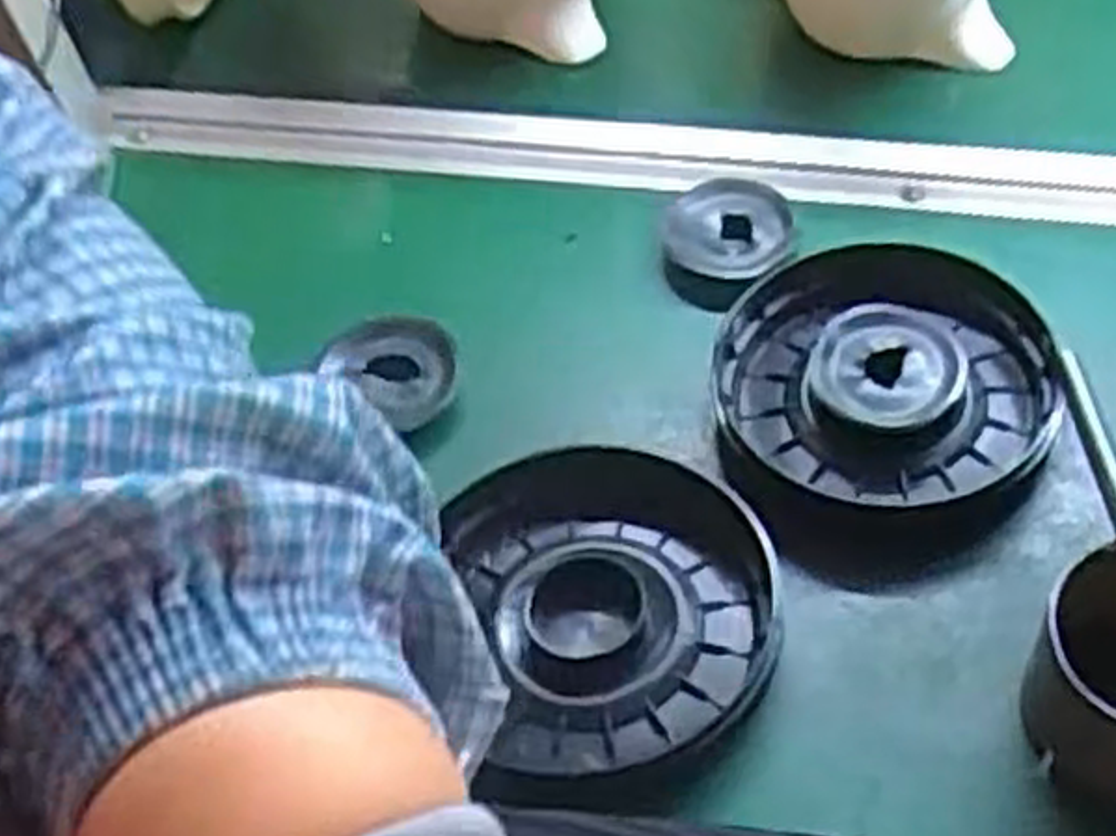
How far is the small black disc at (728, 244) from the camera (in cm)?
61.5
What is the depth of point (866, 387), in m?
0.546
